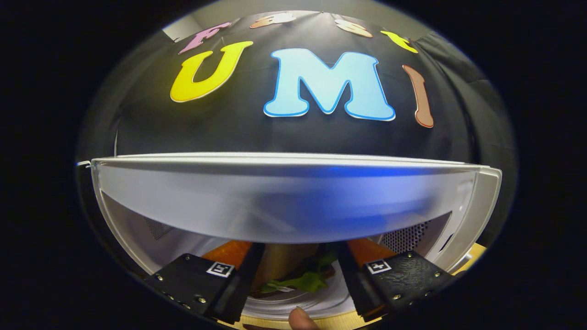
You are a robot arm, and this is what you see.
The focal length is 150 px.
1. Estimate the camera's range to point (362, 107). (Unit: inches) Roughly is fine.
13 in.
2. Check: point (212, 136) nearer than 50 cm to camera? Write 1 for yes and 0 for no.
1
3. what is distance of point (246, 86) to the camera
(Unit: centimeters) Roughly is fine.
33 cm.
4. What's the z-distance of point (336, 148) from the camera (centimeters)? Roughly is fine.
35 cm.
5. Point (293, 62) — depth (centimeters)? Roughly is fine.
32 cm.
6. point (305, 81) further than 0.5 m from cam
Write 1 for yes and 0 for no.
0
